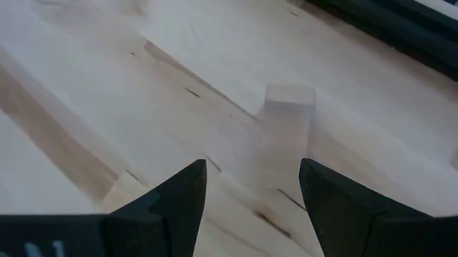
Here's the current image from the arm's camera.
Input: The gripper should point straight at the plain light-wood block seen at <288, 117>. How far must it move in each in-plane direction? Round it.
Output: right 0.03m, up 0.01m
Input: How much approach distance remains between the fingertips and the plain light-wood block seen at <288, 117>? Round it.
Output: 0.06m
